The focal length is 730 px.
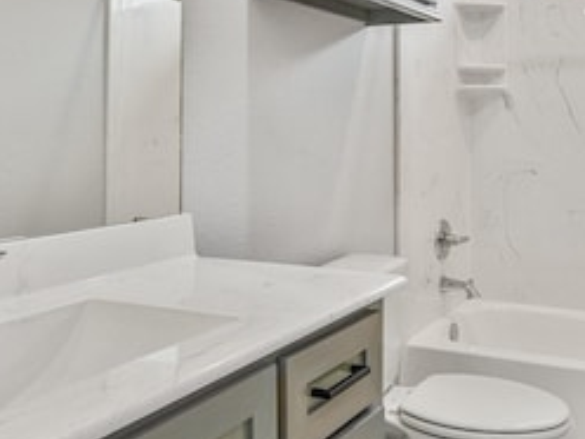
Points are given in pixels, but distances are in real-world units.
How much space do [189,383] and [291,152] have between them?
3.57 feet

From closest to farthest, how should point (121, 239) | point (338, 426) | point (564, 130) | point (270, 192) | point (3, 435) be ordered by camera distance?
point (3, 435) → point (338, 426) → point (121, 239) → point (270, 192) → point (564, 130)

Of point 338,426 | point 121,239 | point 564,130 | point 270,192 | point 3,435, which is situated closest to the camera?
point 3,435

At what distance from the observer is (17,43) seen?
1.39m

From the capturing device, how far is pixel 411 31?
8.61ft

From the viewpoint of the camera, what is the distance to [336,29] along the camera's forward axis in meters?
2.07

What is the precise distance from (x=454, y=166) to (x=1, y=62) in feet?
6.82

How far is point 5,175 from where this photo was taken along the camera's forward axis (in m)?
1.39

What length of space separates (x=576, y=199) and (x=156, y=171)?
6.63 feet

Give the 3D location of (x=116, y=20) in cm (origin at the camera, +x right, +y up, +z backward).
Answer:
(-36, 42, -155)

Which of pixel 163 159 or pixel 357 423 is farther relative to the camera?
pixel 163 159

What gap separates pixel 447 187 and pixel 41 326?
204cm

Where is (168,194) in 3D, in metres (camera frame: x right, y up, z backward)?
(-0.26, 0.06, -1.70)

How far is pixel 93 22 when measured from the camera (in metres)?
1.52

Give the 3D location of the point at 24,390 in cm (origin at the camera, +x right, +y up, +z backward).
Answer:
(-39, -25, -121)

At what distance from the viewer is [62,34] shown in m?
1.47

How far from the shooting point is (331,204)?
2160 mm

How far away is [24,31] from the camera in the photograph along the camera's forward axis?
4.59 feet

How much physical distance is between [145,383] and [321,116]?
50.5 inches

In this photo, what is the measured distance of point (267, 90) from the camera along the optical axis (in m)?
1.81

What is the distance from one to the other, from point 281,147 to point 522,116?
1603 millimetres

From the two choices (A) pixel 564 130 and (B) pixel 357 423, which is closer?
(B) pixel 357 423
